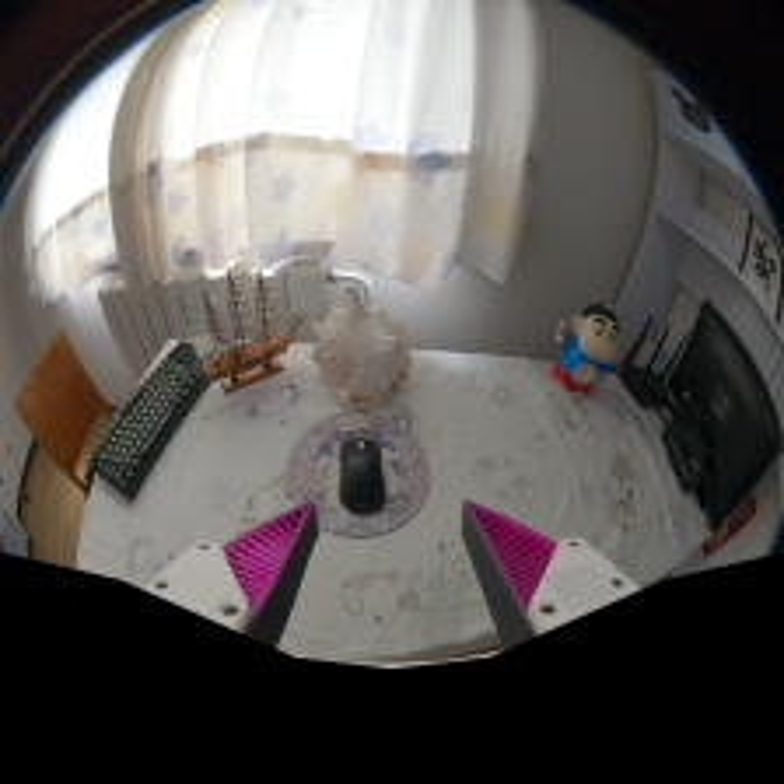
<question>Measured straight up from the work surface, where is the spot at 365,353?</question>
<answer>About 9.7 cm.</answer>
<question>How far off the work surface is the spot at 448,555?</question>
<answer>About 0.0 cm.</answer>
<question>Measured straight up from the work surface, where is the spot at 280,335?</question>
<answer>About 7.1 cm.</answer>
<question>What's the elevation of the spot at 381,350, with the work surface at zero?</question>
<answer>About 11.0 cm.</answer>
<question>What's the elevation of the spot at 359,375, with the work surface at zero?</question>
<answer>About 6.0 cm.</answer>
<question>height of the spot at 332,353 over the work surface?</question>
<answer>About 7.5 cm.</answer>
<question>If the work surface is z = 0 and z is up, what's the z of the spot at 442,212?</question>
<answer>About 29.2 cm.</answer>
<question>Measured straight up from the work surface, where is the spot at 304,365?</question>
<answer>About 0.0 cm.</answer>
